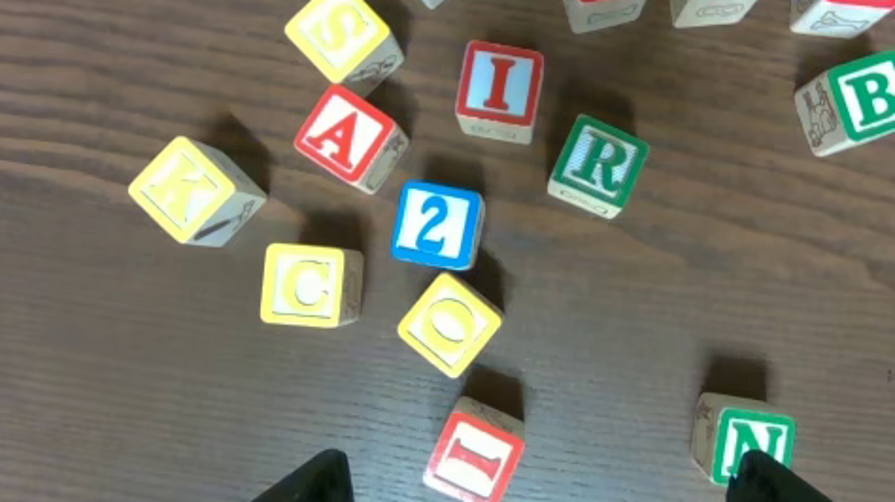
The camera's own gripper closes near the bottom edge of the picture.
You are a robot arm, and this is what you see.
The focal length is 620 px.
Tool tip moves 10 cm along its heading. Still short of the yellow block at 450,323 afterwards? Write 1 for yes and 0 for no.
1

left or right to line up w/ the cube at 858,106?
Right, no doubt.

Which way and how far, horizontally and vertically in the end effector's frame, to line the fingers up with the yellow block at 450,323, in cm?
It's 3.2 cm left and 4.7 cm down in the gripper's frame.

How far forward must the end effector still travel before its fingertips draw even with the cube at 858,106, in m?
0.169 m more.

